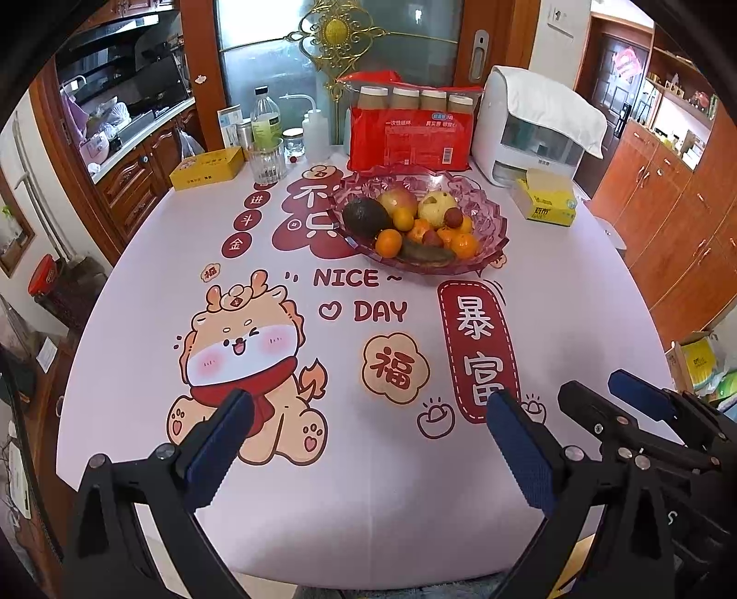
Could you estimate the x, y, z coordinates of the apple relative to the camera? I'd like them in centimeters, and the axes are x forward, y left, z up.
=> (41.3, -5.1, 17.2)
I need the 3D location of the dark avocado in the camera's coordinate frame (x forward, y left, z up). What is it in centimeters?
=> (35.9, 0.3, 12.7)
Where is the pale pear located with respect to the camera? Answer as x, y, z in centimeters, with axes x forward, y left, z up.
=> (41.1, -10.9, 16.1)
